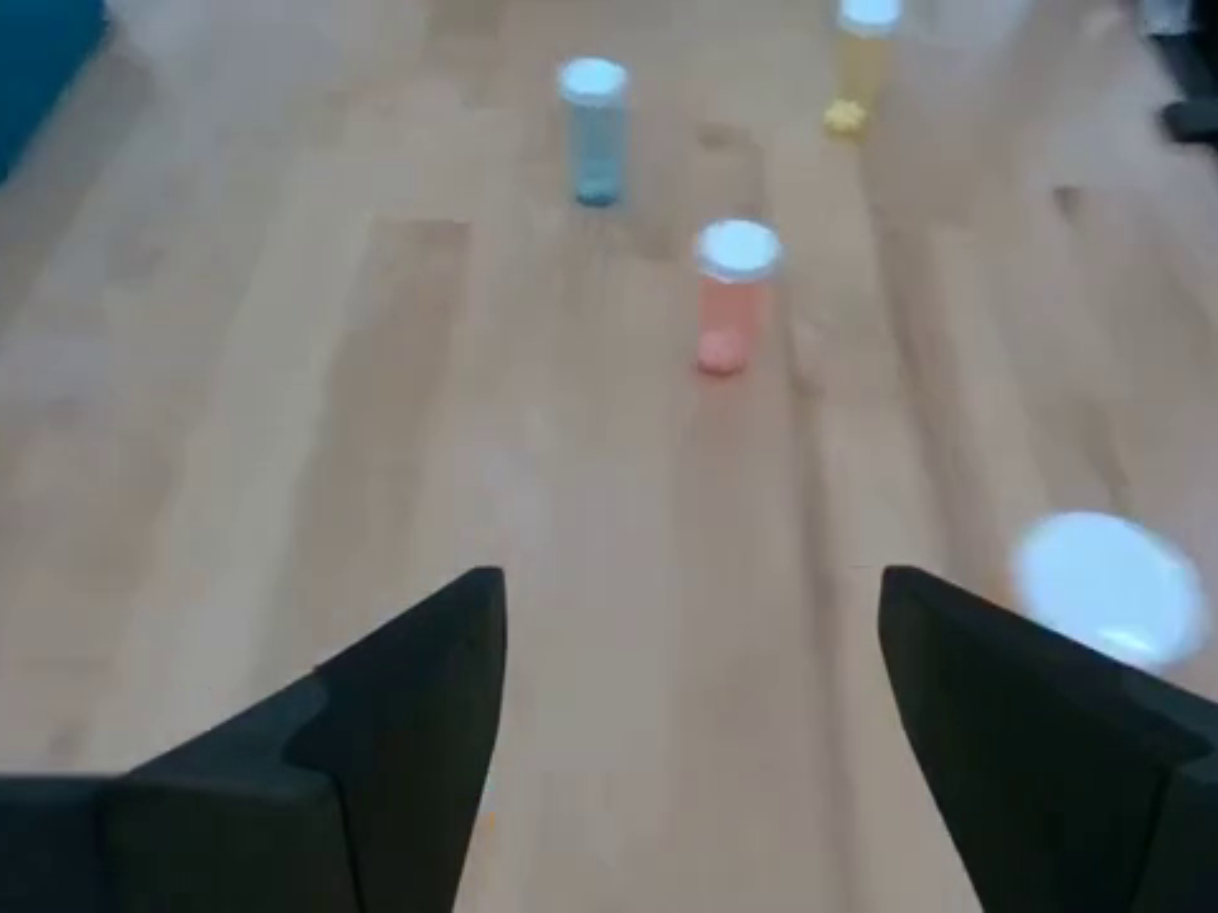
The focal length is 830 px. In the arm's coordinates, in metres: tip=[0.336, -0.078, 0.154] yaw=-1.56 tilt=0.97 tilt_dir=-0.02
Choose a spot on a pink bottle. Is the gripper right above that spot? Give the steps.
Pink bottle: pixel (737, 244)
Spot straight below the gripper: (641, 848)
Gap right in the picture: about 0.034 m
Gap up in the picture: about 0.184 m
Picture right, in the arm's axes = (cos(yaw), sin(yaw)) = (cos(-1.56), sin(-1.56)) = (0.011, -1.000)
Picture up, in the arm's axes = (-sin(yaw), cos(yaw)) = (1.000, 0.011)
Move = gap right * picture right + gap up * picture up = 0.034 * (0.011, -1.000) + 0.184 * (1.000, 0.011) = (0.184, -0.032) m
Goal = tip + move = (0.336, -0.078) + (0.184, -0.032) = (0.520, -0.110) m
Distance to move = sqrt(0.184^2 + (-0.032)^2) = 0.187 m
Lined up (within 0.02 m)? 0.187 >= 0.02, so no
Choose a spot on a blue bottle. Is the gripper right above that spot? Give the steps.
Blue bottle: pixel (592, 77)
Spot straight below the gripper: (641, 848)
Gap right in the picture: about -0.019 m
Gap up in the picture: about 0.287 m
Picture right, in the arm's axes = (cos(yaw), sin(yaw)) = (cos(-1.56), sin(-1.56)) = (0.011, -1.000)
Picture up, in the arm's axes = (-sin(yaw), cos(yaw)) = (1.000, 0.011)
Move = gap right * picture right + gap up * picture up = -0.019 * (0.011, -1.000) + 0.287 * (1.000, 0.011) = (0.287, 0.022) m
Goal = tip + move = (0.336, -0.078) + (0.287, 0.022) = (0.623, -0.056) m
Distance to move = sqrt(0.287^2 + 0.022^2) = 0.288 m
Lined up (within 0.02 m)? 0.288 >= 0.02, so no
